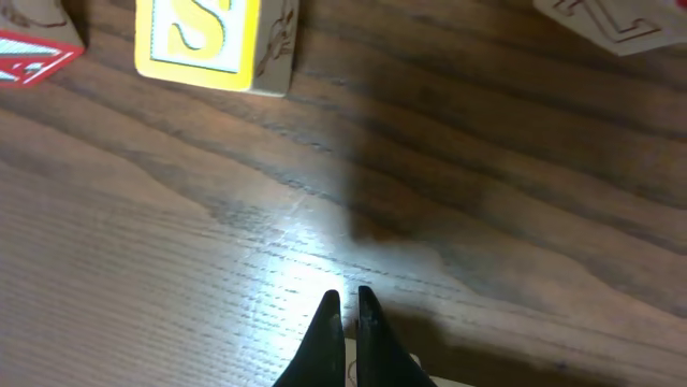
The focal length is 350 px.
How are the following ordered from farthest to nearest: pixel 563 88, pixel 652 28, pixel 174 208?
1. pixel 174 208
2. pixel 563 88
3. pixel 652 28

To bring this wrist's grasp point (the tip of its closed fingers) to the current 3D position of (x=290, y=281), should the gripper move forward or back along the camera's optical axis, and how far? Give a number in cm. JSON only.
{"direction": "forward", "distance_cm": 2.8}

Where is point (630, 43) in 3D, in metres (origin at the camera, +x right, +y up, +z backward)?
(0.072, 0.037, -0.085)

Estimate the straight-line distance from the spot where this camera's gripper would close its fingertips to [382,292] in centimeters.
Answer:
2.8

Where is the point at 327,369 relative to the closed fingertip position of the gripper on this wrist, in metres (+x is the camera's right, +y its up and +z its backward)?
(-0.002, 0.002, 0.031)

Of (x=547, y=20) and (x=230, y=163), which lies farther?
(x=230, y=163)

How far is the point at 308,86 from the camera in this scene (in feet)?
0.353

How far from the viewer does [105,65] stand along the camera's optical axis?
0.381 ft

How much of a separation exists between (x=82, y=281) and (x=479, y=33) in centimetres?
16.7

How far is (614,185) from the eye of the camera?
100mm

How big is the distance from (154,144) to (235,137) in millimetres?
30

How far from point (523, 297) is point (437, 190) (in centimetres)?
4.5

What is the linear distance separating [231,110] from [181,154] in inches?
0.94

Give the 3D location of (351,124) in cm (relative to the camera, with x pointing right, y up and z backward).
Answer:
(0.4, 2.1, -10.8)

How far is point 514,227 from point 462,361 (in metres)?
0.051

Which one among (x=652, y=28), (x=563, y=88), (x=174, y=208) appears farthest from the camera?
(x=174, y=208)

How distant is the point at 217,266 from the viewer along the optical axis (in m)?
0.126

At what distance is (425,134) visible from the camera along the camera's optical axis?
106 mm

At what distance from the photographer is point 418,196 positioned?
11.0cm

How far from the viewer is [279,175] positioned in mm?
115

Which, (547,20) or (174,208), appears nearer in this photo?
(547,20)

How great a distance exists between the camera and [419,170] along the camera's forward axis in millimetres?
108

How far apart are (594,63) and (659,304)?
0.249 ft

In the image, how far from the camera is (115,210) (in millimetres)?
127

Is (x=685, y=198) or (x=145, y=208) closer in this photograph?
(x=685, y=198)

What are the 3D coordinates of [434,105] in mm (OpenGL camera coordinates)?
(28, 26, -103)

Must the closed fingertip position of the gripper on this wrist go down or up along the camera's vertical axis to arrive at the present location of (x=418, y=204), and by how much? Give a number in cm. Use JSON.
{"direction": "up", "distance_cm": 3.1}
